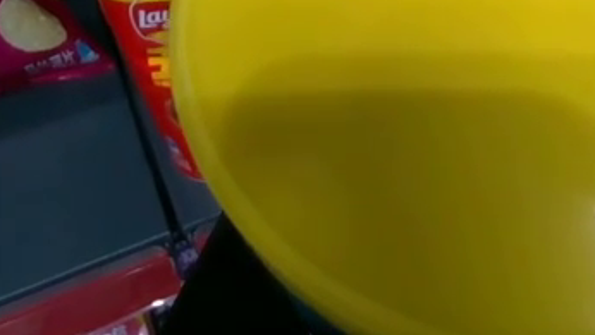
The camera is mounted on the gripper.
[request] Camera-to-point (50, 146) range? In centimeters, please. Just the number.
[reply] 44.8
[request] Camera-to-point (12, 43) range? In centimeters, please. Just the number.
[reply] 44.0
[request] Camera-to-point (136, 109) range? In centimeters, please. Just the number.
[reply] 46.4
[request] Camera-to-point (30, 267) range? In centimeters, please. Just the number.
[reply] 40.0
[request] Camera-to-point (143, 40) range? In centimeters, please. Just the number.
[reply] 30.3
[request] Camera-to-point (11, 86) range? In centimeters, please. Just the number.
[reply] 46.5
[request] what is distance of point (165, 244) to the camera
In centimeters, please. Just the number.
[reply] 40.6
